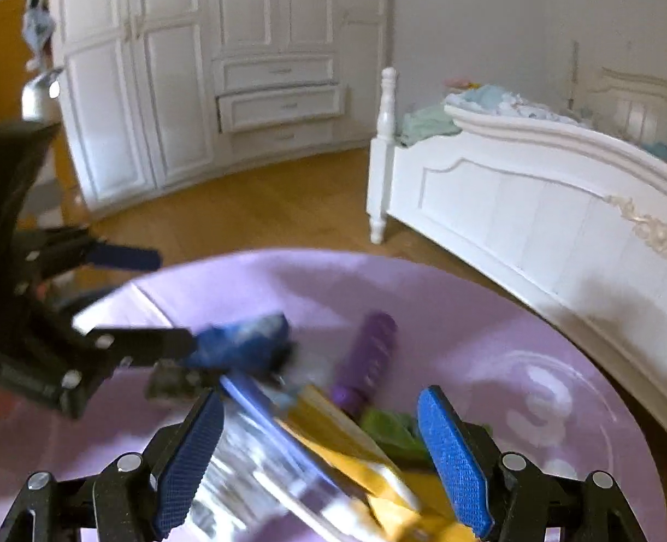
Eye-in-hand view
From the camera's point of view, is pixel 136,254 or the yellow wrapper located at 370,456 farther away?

pixel 136,254

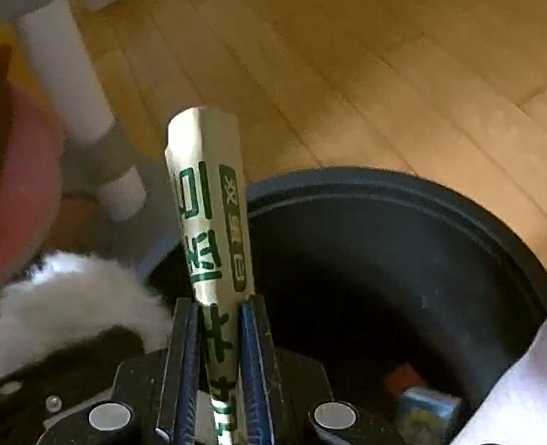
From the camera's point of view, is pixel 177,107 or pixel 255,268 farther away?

pixel 177,107

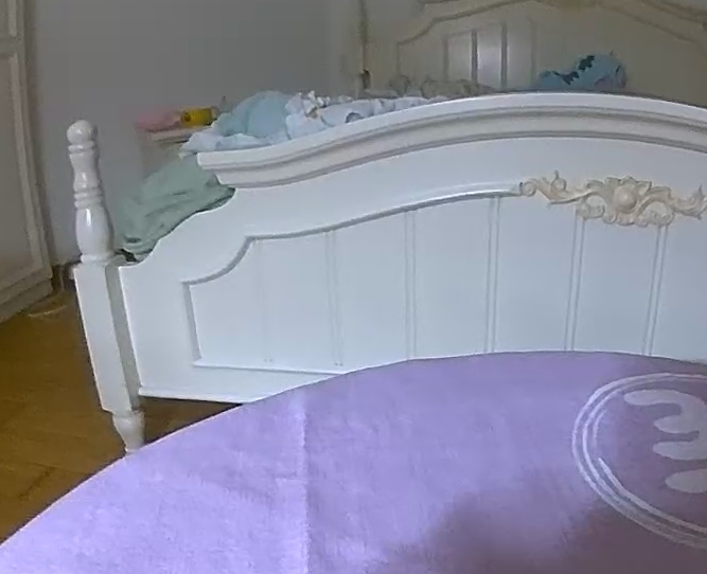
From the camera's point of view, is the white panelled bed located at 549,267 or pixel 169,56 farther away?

pixel 169,56

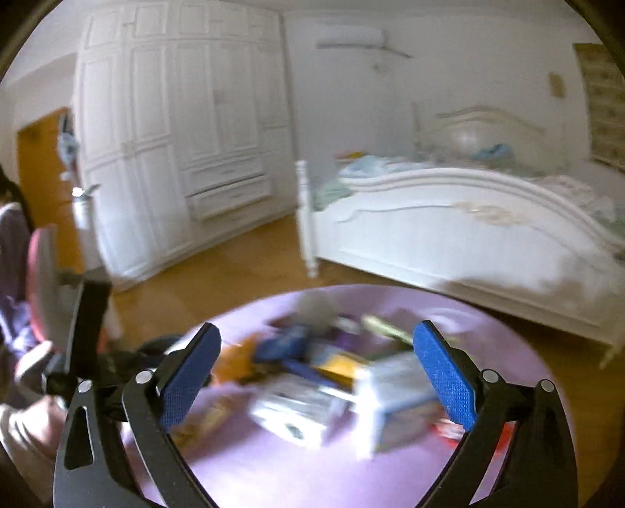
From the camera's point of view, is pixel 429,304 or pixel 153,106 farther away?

pixel 153,106

